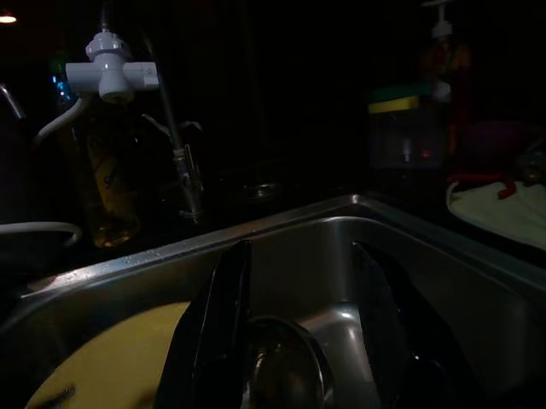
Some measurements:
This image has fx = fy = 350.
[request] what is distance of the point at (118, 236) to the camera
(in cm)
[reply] approx. 50.5 centimetres
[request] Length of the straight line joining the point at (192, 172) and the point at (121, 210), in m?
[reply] approx. 0.114 metres
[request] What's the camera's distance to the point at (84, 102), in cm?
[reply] approx. 37.7 centimetres
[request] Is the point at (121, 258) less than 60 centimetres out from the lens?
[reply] yes
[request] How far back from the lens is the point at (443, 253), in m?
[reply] approx. 0.383 metres
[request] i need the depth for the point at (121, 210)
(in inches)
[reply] approx. 19.6 inches
